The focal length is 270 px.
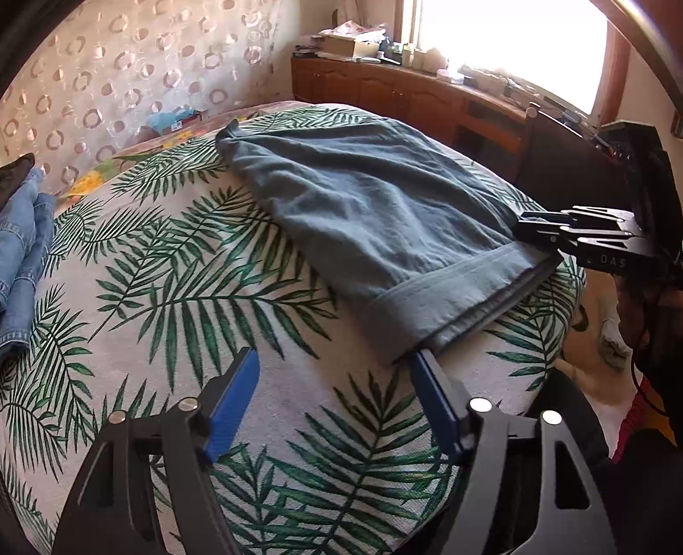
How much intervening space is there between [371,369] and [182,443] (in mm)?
94

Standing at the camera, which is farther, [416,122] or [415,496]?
[416,122]

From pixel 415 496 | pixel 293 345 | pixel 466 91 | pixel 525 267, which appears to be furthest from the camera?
pixel 466 91

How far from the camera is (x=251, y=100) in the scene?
5.332ft

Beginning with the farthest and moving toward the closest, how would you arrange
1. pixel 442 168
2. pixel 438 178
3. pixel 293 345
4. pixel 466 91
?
pixel 466 91
pixel 442 168
pixel 438 178
pixel 293 345

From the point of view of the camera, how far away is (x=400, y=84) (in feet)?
3.781

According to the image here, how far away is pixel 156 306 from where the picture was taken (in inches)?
5.54

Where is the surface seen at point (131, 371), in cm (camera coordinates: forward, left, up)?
(11.1, 12.2, -5.4)

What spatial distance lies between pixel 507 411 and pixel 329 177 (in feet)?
0.692

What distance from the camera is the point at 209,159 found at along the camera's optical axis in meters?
0.265

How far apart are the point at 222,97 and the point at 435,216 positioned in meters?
2.052

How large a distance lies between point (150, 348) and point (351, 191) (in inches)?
7.01

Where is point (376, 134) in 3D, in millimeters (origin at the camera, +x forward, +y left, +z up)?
(275, -42, 166)

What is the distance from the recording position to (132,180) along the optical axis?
24.9 cm

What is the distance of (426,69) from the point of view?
118.3 centimetres

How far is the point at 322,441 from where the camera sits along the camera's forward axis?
0.102m

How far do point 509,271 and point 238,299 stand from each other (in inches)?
6.80

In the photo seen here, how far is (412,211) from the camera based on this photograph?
189mm

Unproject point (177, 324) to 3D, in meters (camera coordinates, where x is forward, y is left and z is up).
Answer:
(0.134, 0.097, -0.027)

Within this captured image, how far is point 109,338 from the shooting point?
122 mm

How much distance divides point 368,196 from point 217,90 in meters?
2.020

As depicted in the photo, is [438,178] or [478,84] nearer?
[438,178]
